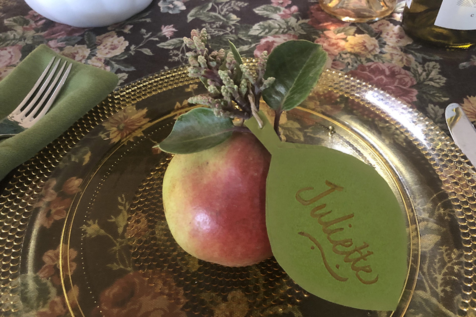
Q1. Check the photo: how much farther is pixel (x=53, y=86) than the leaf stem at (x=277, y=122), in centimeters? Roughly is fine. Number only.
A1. 10

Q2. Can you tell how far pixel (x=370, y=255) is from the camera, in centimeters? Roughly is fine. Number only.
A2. 20

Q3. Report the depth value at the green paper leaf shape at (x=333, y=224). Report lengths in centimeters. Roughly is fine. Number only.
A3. 20

